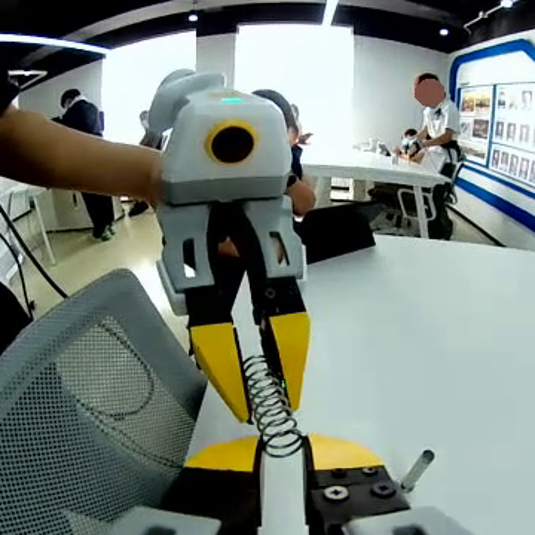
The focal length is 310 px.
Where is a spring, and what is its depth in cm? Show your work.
Location: (271, 410)
Opposite edges: (251, 413), (288, 399)
Apparent size = sqrt((288 - 251)^2 + (413 - 399)^2) = 40 px
Physical size ≈ 1.7 cm
Distance from the camera = focal length * physical size / apparent size = 310 * 1.7 / 40 = 13.2 cm
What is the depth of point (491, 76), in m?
2.46
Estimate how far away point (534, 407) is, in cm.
28.7
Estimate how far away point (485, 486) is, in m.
0.21
